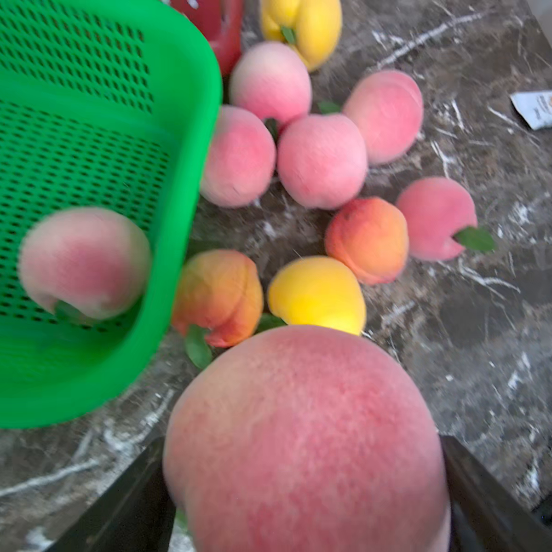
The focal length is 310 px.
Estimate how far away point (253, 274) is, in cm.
24.8
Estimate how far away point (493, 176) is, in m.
0.395
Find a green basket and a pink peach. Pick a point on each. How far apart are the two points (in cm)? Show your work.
Green basket: at (38, 106), depth ≈ 27.4 cm
Pink peach: at (437, 205), depth ≈ 27.9 cm
Offset in the image plane ≈ 36.5 cm
Depth offset = 27.9 - 27.4 = 0.5 cm
Straight-line distance = √(offset in the image plane² + depth offset²) = √(36.5² + 0.5²) = 36.5 cm
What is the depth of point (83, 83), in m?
0.266
